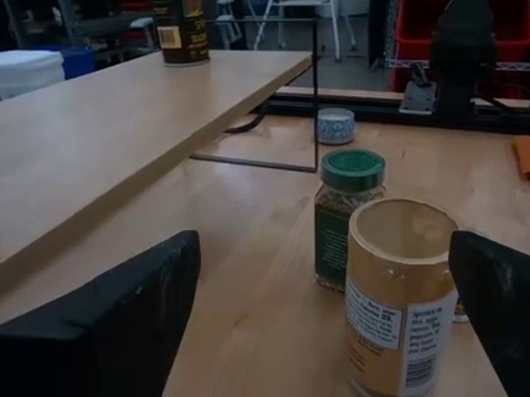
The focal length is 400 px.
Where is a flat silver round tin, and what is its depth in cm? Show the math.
Pixel: (334, 123)
Opposite edges: (318, 126), (355, 126)
Span in pixels = 355 - 318 = 37 px
Actual span ≈ 5.5 cm
Distance from the camera = focal length · actual span / span in pixels = 400 · 5.5 / 37 = 59.5 cm
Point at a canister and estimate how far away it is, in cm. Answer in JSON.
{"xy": [401, 294], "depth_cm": 18.7}
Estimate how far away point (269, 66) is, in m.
0.390
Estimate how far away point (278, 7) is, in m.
4.344
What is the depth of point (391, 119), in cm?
65.4
